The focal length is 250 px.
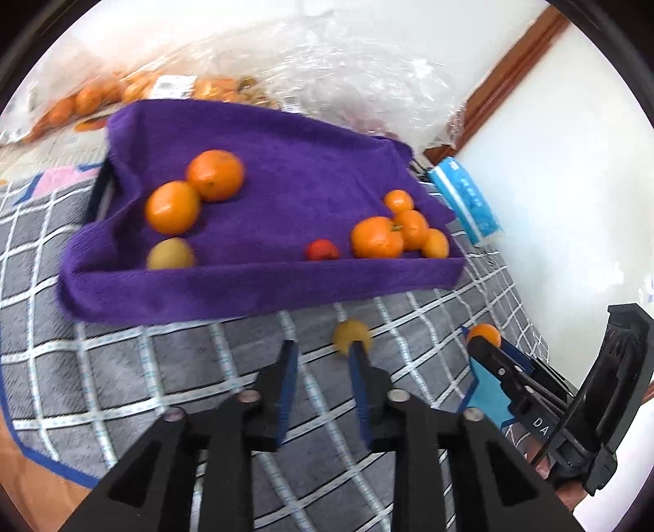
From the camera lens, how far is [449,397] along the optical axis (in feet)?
0.587

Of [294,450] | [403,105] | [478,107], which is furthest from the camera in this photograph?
[478,107]

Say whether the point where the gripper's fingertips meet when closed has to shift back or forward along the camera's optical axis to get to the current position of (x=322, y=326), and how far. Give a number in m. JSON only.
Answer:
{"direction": "forward", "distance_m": 0.033}

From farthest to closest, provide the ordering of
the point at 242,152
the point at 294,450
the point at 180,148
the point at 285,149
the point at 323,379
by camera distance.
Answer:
the point at 285,149, the point at 242,152, the point at 180,148, the point at 323,379, the point at 294,450

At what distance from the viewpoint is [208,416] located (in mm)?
71

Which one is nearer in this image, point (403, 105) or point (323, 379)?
point (323, 379)

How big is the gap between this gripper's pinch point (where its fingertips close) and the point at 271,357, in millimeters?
31

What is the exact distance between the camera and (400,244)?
19.2cm

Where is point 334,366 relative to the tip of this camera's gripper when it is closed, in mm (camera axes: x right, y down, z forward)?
(8, 17, 23)

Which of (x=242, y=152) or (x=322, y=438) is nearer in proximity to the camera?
(x=322, y=438)

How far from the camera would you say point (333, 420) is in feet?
0.436

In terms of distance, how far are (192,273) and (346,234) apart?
141 millimetres

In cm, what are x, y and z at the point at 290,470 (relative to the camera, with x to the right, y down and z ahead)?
(-1.6, 9.8, 10.5)

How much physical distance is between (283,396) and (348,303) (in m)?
0.111

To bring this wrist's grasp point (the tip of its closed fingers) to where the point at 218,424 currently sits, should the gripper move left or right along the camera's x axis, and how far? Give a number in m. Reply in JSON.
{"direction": "left", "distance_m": 0.030}

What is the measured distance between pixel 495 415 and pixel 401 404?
0.733 feet

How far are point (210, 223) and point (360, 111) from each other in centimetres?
28.0

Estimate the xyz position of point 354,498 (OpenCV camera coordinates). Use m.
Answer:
(0.019, 0.124, 0.106)

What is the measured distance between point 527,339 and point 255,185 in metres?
0.454

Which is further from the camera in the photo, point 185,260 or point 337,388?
point 337,388

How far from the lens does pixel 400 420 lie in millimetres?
69

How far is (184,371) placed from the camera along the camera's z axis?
11.0 centimetres

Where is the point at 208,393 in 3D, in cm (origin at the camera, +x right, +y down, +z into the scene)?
(-5.8, 5.6, 11.1)

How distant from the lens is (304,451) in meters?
0.115

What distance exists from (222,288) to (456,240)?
0.326 metres

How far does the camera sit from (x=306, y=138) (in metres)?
0.262

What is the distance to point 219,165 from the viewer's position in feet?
0.483
